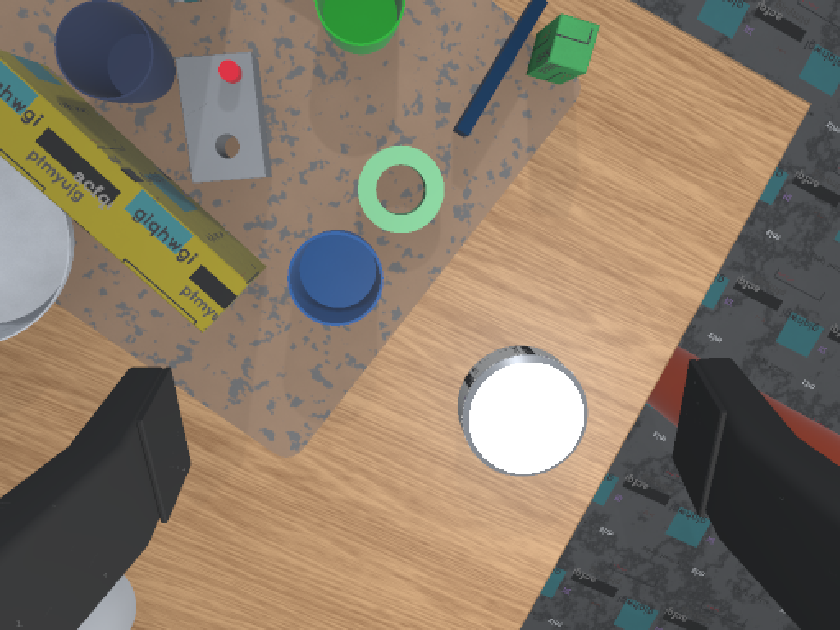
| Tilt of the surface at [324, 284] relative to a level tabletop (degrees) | 0 |
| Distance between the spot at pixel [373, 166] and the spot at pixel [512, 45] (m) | 0.11 |
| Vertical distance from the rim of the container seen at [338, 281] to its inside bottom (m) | 0.04 |
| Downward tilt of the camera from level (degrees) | 78 |
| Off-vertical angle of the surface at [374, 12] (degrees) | 90 |
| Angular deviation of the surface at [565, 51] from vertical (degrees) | 90 |
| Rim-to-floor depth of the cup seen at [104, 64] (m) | 0.07 |
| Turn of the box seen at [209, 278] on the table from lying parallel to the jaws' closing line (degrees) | 45 |
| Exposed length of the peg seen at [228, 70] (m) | 0.01 |
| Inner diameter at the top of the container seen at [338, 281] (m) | 0.05 |
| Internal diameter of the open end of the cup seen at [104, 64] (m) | 0.05 |
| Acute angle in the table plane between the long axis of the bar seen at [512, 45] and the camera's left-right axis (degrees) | 59 |
